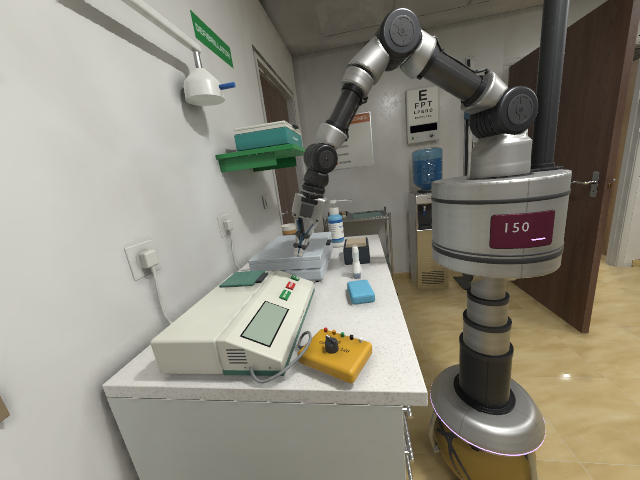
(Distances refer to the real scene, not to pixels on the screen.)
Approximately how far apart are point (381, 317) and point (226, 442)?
1.350 ft

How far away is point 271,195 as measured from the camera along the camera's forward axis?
1.605m

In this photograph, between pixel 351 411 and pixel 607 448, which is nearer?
pixel 351 411

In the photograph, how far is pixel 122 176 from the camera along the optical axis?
602 mm

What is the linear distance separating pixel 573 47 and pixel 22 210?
2.692m

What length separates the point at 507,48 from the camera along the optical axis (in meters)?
2.228

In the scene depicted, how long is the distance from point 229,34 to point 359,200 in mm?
1855

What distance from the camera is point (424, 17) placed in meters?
2.097

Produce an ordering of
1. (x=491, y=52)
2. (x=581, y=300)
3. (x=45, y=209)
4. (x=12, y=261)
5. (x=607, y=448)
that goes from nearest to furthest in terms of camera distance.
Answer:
(x=12, y=261) → (x=45, y=209) → (x=607, y=448) → (x=581, y=300) → (x=491, y=52)

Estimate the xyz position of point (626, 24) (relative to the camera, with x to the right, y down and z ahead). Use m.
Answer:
(1.570, -1.104, 1.297)

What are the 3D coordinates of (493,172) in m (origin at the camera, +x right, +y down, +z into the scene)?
(0.468, -0.182, 0.683)

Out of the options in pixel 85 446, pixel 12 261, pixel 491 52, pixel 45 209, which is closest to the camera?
pixel 12 261

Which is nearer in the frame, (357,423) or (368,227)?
(357,423)

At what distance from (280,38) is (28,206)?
236.5 cm

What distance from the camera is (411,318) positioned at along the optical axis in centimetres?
214.5

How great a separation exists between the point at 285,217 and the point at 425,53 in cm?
159.7

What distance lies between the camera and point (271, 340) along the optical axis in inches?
19.33

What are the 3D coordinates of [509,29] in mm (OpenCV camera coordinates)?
(1640, -1822, 2192)

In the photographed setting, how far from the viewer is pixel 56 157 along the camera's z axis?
473 millimetres

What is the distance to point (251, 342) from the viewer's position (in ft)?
1.549

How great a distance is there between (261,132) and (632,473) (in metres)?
1.967

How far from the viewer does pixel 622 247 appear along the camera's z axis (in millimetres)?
2511

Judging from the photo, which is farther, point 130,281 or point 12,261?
point 130,281
